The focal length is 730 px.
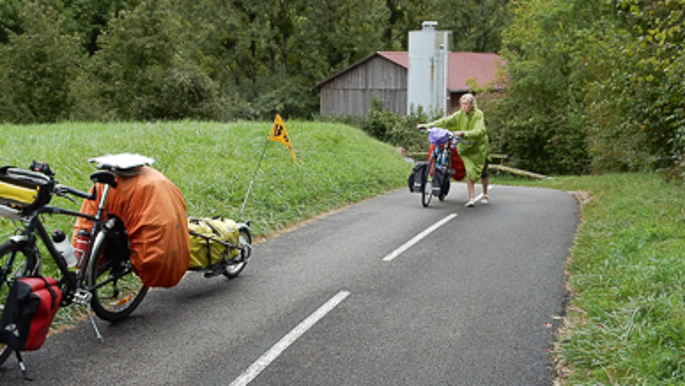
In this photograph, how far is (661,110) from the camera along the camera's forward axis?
1585 centimetres

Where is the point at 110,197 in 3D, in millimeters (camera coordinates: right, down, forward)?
(-1853, 33, 5806)

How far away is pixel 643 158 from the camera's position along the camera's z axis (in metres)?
18.2

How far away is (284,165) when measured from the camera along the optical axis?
1400 cm

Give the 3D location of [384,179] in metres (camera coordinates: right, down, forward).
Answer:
(0.94, -0.30, 16.19)

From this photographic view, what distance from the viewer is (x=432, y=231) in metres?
10.1

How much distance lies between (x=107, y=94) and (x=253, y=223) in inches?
1134

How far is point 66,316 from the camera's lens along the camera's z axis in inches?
238

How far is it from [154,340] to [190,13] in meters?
45.7

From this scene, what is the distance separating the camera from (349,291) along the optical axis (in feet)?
22.8

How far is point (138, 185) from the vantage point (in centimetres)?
577

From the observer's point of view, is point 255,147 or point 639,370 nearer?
point 639,370

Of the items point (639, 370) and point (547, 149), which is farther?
point (547, 149)

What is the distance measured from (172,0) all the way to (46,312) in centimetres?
4662

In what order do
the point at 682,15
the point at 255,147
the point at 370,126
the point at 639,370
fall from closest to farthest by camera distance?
1. the point at 639,370
2. the point at 682,15
3. the point at 255,147
4. the point at 370,126

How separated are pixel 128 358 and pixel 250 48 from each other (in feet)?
154

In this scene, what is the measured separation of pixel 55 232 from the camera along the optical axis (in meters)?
5.28

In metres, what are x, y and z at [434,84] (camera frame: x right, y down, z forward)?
(5.36, -6.36, 42.42)

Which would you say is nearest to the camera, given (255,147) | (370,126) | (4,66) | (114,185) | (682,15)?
(114,185)

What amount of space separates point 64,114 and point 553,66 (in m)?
23.6

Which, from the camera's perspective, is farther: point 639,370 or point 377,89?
point 377,89

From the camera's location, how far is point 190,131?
56.3 ft

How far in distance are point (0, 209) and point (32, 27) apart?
33.3 meters
